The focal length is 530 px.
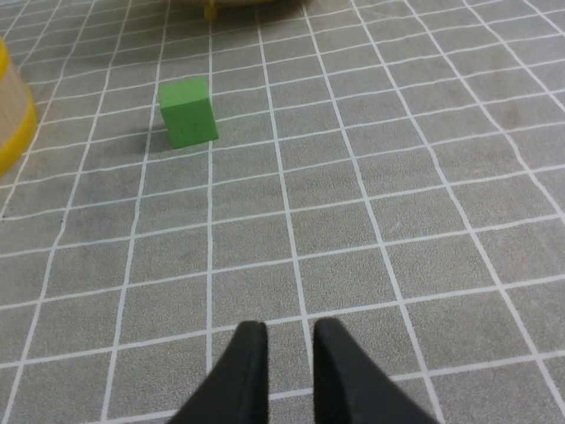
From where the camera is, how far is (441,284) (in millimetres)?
273

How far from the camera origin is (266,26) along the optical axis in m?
0.535

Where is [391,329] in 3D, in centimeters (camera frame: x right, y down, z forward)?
(5.2, 5.6, 25.7)

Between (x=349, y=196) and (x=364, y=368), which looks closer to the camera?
(x=364, y=368)

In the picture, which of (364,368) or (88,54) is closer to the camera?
(364,368)

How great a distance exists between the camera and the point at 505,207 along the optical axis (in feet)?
1.011

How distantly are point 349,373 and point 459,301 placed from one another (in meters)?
0.191

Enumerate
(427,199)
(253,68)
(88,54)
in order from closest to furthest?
1. (427,199)
2. (253,68)
3. (88,54)

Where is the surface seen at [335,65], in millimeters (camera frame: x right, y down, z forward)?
(45, -125, 459)

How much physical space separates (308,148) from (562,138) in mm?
162

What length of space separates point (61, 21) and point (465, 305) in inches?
22.51

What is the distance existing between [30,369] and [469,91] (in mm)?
341

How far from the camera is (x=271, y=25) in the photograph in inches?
21.20

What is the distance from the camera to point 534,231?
291mm

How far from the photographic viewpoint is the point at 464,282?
10.71 inches

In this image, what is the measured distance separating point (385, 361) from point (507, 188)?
0.140 meters

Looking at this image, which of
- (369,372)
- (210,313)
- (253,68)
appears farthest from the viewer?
(253,68)

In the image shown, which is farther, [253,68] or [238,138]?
[253,68]

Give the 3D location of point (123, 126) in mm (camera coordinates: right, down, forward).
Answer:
(-129, -69, 432)

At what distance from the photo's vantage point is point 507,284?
26.8 centimetres

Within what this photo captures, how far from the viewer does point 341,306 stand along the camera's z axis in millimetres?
271

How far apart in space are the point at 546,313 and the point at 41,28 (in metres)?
0.603

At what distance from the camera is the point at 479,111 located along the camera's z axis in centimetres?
38.1
